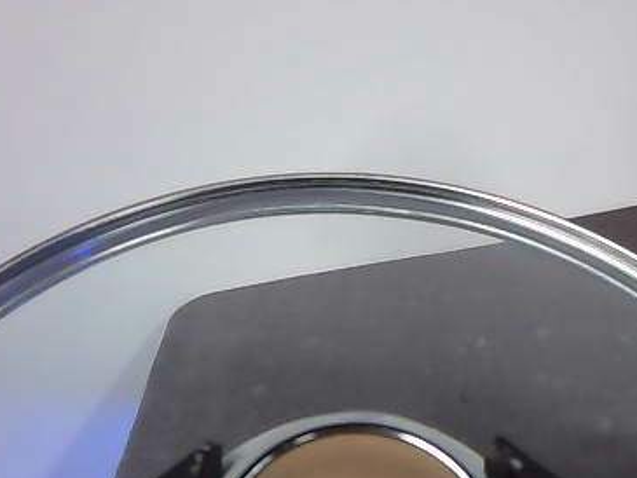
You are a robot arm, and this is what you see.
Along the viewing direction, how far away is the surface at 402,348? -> 0.808 m
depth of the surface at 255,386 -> 0.819 m
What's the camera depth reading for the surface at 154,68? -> 0.863 m
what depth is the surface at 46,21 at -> 0.840 m
